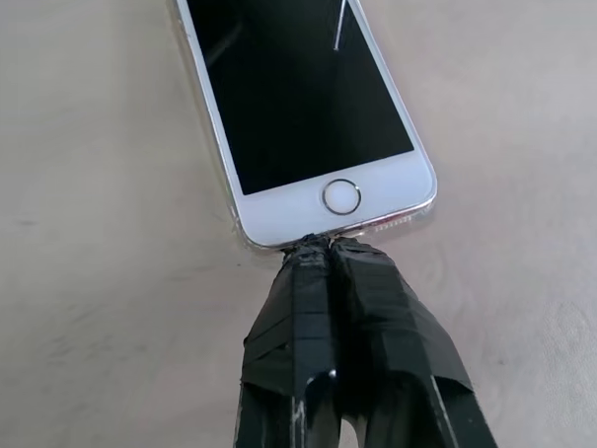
Guess how far the home button at (342, 194) is from the lens.
A: 3.3 cm
B: 10.3 cm
C: 4.8 cm
D: 7.0 cm
=> B: 10.3 cm
Is it pixel (187, 438) or pixel (365, 265) that's closer to the camera?
A: pixel (187, 438)
B: pixel (365, 265)
=> B: pixel (365, 265)
Estimate the distance that separates pixel (187, 438) and pixel (129, 418). In centimeters, please.
=> 1.6 cm
Between pixel (592, 54) and pixel (378, 287), what's closest to the camera?
A: pixel (378, 287)
B: pixel (592, 54)
=> A: pixel (378, 287)
How far does pixel (129, 418) lie from the point of view of this shot?
A: 9.7 cm
B: 6.2 cm
C: 4.0 cm
D: 2.6 cm
=> A: 9.7 cm
From pixel (378, 287), how far is the home button at (342, 194)?
A: 2.6 cm
B: 3.9 cm
=> B: 3.9 cm
Quick sanity check: pixel (468, 231) more than 9 cm out from the camera?
A: No
B: Yes
=> B: Yes
